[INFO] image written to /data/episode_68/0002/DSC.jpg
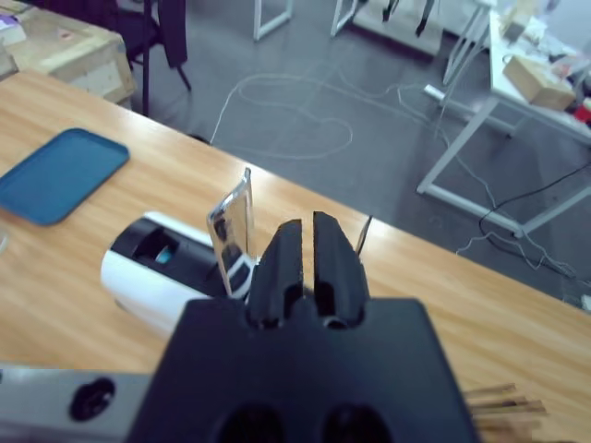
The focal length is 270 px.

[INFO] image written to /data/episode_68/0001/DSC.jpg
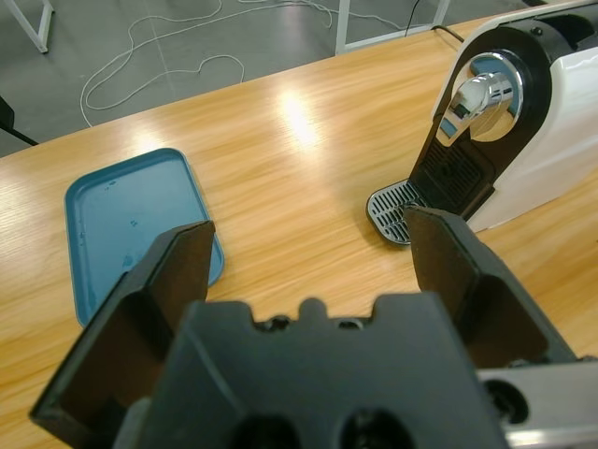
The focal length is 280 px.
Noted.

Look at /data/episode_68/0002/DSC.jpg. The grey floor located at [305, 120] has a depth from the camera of 2.00 m.
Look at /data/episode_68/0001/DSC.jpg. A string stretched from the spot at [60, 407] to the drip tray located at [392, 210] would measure 0.34 m.
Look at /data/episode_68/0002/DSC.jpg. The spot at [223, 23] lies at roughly 2.60 m from the camera.
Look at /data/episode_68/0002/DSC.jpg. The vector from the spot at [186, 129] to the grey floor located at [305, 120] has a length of 0.82 m.
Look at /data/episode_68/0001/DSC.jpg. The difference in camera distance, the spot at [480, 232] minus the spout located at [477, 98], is 0.15 m.
